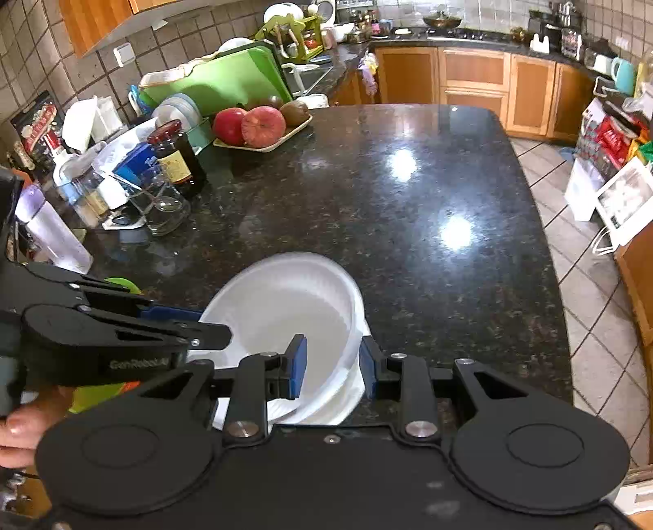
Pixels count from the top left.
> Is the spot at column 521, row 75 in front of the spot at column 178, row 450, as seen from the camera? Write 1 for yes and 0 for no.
0
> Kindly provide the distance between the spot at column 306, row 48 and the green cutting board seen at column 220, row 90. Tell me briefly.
Roughly 136.6 centimeters.
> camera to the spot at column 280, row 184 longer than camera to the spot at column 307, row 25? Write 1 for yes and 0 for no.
0
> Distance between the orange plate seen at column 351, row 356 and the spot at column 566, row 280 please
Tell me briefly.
I don't see an orange plate.
